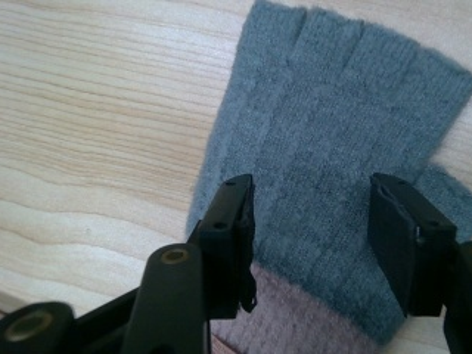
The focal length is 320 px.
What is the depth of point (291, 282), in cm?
12.0
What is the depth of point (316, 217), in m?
0.112
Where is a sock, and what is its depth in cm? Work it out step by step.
Position in the image: (351, 109)
Endpoints: (267, 272), (413, 43)
Size in the image = √((413 - 267)² + (272 - 43)²) = 272 px
Physical size ≈ 10.2 cm
Distance = focal length · physical size / size in the image = 320 · 10.2 / 272 = 12.0 cm
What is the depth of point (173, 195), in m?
0.137
